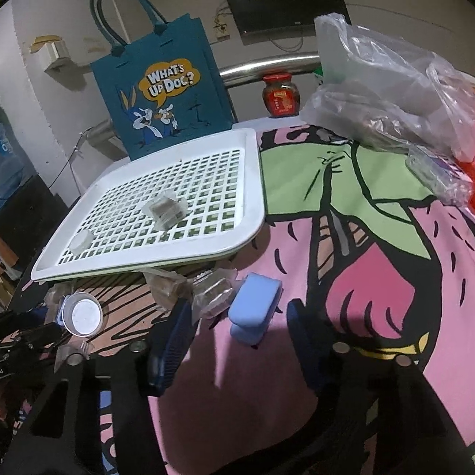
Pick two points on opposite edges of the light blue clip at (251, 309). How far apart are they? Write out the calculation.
Real span ~ 4.3 cm
Edges: (238, 341), (266, 276)
Apparent span = sqrt((266 - 238)**2 + (341 - 276)**2) = 71 px
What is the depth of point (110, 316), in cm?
17.3
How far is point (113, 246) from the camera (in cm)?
22.4
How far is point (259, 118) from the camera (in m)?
0.473
